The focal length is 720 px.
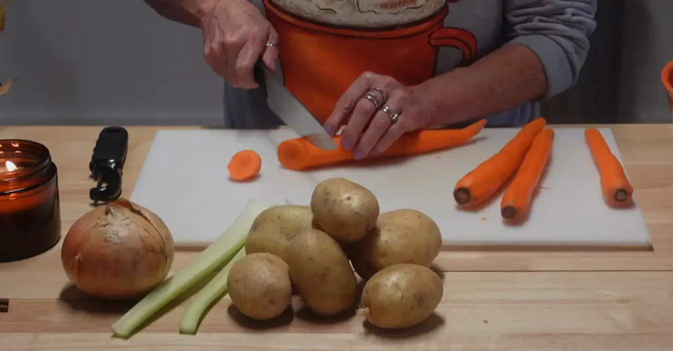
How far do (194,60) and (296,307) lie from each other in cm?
151

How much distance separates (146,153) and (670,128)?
0.87m

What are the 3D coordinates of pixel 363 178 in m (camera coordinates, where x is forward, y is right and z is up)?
(1.08, 0.04, 0.00)

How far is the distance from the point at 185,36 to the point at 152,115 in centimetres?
28

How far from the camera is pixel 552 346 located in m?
0.69

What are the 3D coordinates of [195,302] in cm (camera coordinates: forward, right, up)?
(74, -15, -13)

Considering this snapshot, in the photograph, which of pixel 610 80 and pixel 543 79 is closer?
pixel 543 79

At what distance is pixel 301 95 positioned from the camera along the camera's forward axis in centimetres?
137

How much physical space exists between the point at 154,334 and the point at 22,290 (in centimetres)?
18

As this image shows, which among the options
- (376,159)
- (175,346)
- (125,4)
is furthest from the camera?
(125,4)

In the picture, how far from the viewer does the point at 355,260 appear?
0.76 m

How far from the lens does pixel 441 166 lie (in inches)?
43.5

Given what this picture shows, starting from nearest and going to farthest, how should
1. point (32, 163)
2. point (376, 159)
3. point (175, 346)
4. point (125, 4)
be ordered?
point (175, 346) → point (32, 163) → point (376, 159) → point (125, 4)

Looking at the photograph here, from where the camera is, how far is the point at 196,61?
6.98 ft

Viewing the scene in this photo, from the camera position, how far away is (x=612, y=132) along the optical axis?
1.22 meters

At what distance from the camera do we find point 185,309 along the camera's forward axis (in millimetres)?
748

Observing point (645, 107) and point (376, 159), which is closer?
point (376, 159)

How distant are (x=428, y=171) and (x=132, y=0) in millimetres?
1289

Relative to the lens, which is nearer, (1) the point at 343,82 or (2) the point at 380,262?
(2) the point at 380,262

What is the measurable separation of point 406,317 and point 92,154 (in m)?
0.61

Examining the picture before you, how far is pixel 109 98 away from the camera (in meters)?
2.20

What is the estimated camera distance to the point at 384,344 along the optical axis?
69 centimetres

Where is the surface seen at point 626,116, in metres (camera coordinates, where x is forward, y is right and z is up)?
(2.08, 0.84, 0.17)
